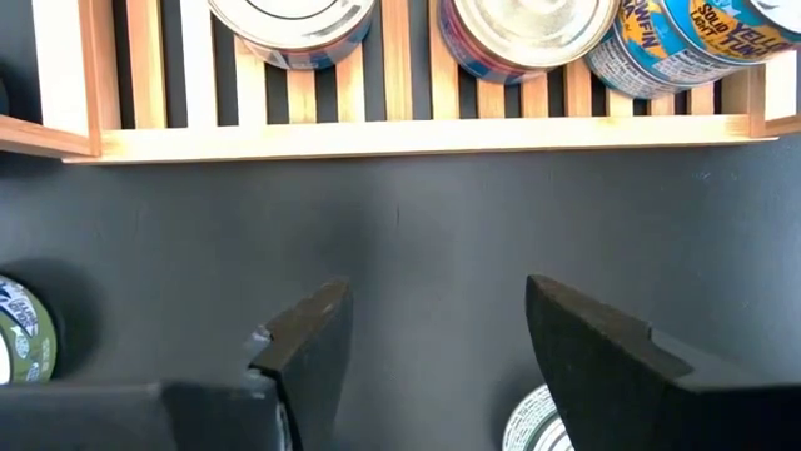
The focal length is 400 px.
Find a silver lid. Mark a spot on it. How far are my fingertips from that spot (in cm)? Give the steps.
Where the fingertips would meet: at (439, 295), depth ≈ 10.9 cm
Silver lid: at (541, 33), depth ≈ 19.4 cm
Forward = object depth - fingertip depth = 19.4 - 10.9 = 8.5 cm
Right of the fingertips ≈ 5.8 cm
Down from the fingertips ≈ -11.3 cm
Distance = √(forward² + right² + down²) = √(8.5² + 5.8² + (-11.3)²) = 15.3 cm
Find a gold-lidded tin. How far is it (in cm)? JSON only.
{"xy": [304, 33], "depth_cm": 18.6}
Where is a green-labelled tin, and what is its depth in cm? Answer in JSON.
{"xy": [29, 343], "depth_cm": 18.7}
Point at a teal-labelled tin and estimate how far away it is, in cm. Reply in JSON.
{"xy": [741, 30], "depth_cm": 16.4}
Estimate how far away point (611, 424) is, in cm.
6.8
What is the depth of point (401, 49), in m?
0.229
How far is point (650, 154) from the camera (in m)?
0.250
